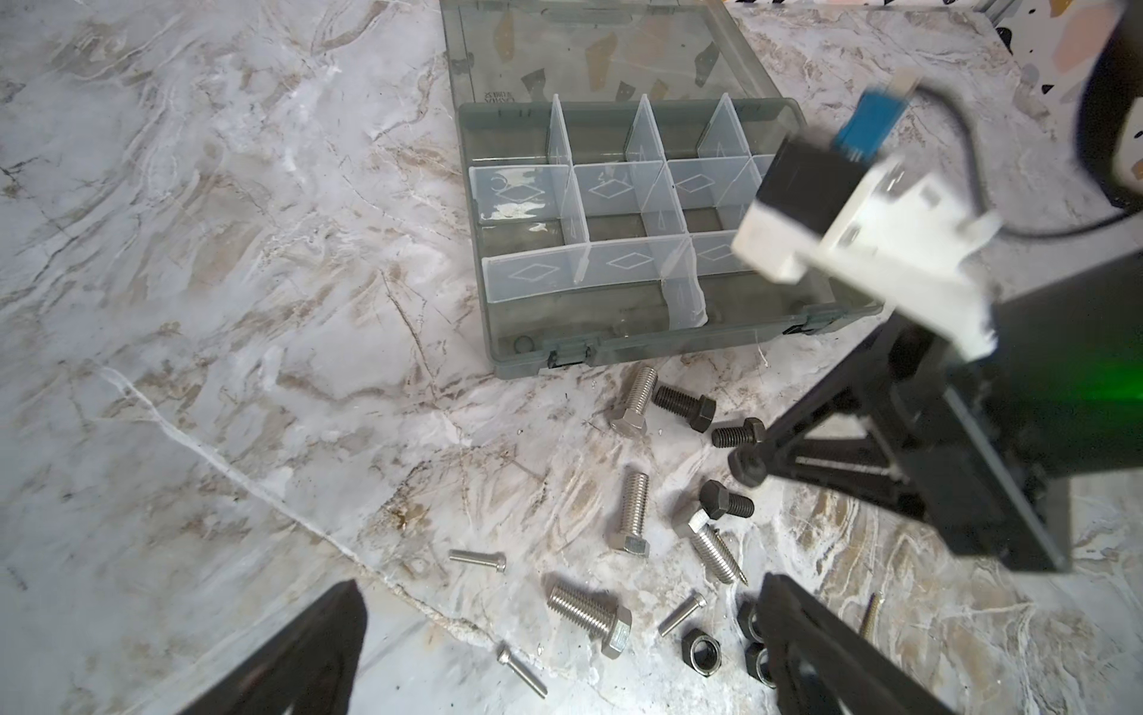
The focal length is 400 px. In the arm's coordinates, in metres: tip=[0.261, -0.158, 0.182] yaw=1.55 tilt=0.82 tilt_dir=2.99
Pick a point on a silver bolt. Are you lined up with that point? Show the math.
Silver bolt: pixel (506, 659)
Where the gripper would land if lowered straight down: (521, 562)
Gap right in the picture ≈ -0.008 m
Gap up in the picture ≈ -0.049 m
Picture right, in the arm's axes = (cos(yaw), sin(yaw)) = (cos(1.55), sin(1.55)) = (0.021, 1.000)
Picture up, in the arm's axes = (-sin(yaw), cos(yaw)) = (-1.000, 0.021)
Move = gap right × picture right + gap up × picture up = -0.008 × (0.021, 1.000) + (-0.049) × (-1.000, 0.021) = (0.049, -0.009) m
Goal = tip + move = (0.261, -0.158) + (0.049, -0.009) = (0.310, -0.167) m
Length of the move = √(0.049² + (-0.009)²) = 0.050 m
Lined up (within 0.02 m)? 0.050 ≥ 0.02, so no
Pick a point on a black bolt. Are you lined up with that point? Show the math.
Black bolt: pixel (692, 408)
Where the gripper would land if lowered straight down: (521, 562)
Gap right in the picture ≈ 0.119 m
Gap up in the picture ≈ 0.095 m
Picture right, in the arm's axes = (cos(yaw), sin(yaw)) = (cos(1.55), sin(1.55)) = (0.021, 1.000)
Picture up, in the arm's axes = (-sin(yaw), cos(yaw)) = (-1.000, 0.021)
Move = gap right × picture right + gap up × picture up = 0.119 × (0.021, 1.000) + 0.095 × (-1.000, 0.021) = (-0.093, 0.121) m
Goal = tip + move = (0.261, -0.158) + (-0.093, 0.121) = (0.168, -0.037) m
Length of the move = √((-0.093)² + 0.121²) = 0.153 m
Lined up (within 0.02 m)? 0.153 ≥ 0.02, so no
